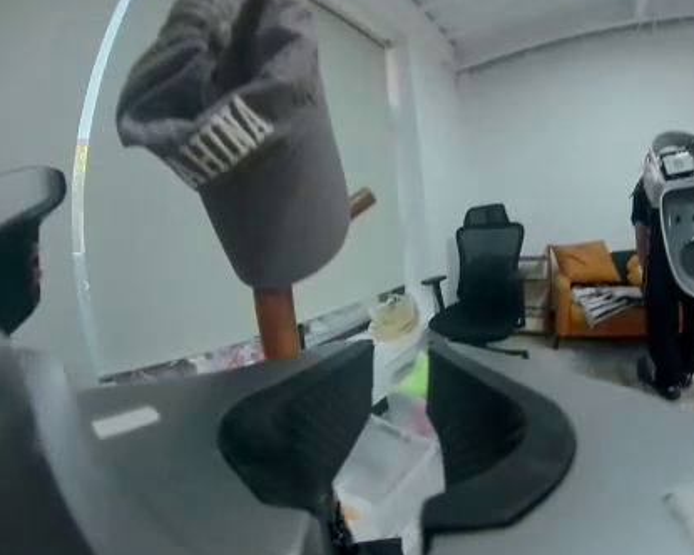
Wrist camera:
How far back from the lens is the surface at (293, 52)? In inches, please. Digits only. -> 4.5
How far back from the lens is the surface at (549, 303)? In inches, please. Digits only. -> 71.3
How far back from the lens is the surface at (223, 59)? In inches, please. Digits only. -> 4.2
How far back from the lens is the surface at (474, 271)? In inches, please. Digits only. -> 67.6
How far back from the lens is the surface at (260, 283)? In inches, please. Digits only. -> 7.6
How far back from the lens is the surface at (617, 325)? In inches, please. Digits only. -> 43.9
